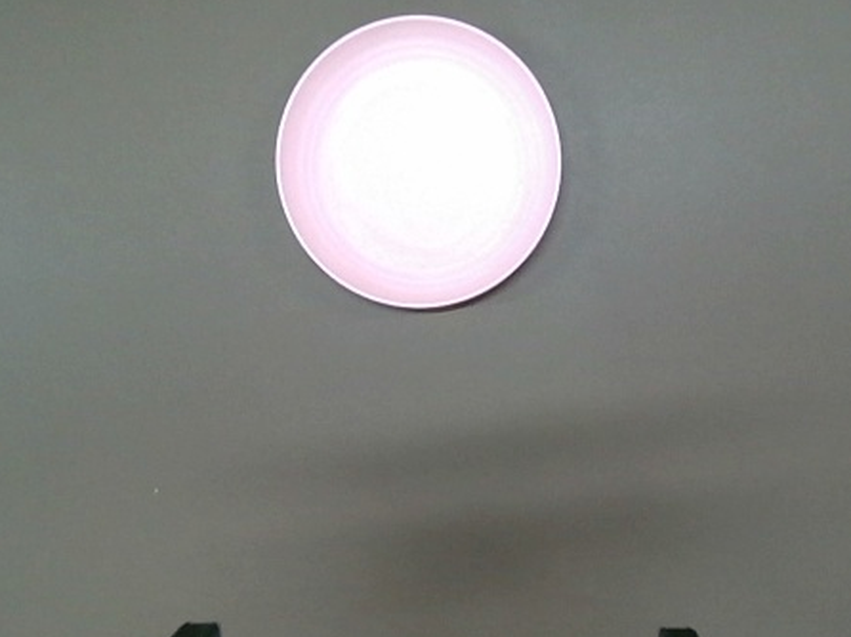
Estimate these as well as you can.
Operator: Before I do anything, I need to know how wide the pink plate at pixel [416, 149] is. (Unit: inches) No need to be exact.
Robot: 8 inches.
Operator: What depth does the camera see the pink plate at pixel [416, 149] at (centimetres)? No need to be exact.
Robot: 52 centimetres.
